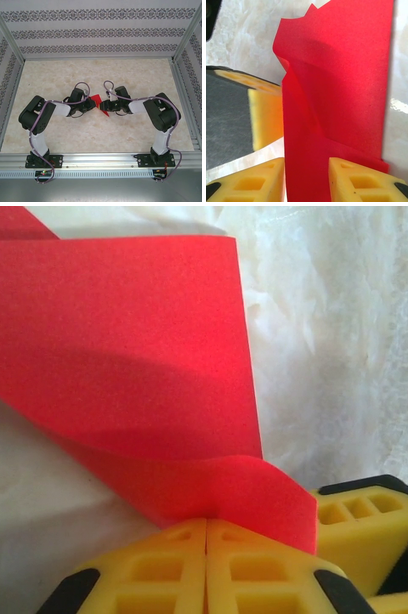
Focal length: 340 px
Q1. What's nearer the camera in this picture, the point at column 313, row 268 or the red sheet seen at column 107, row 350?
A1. The red sheet seen at column 107, row 350 is in front.

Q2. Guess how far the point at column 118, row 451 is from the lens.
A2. Roughly 79 mm.

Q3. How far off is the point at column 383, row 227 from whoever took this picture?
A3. The point at column 383, row 227 sits about 224 mm away.

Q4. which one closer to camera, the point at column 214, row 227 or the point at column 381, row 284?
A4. The point at column 214, row 227 is closest.

